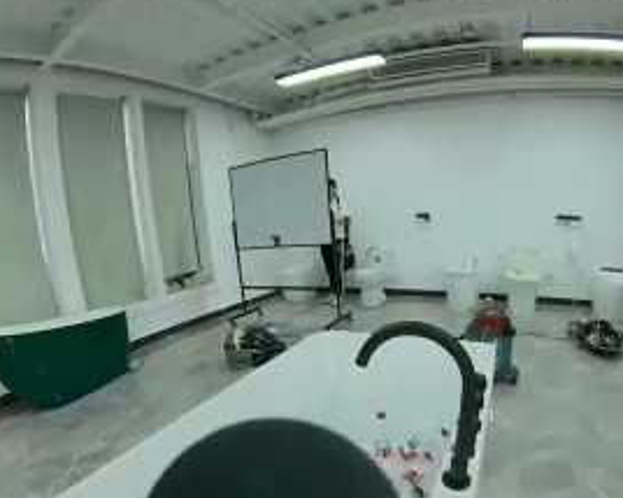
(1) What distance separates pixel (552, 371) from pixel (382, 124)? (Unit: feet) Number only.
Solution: 12.7
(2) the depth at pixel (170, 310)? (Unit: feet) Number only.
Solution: 13.5
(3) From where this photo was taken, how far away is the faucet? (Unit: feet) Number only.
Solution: 1.7
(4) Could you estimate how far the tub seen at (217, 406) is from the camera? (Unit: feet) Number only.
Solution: 3.1
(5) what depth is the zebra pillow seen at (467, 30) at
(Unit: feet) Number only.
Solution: not found
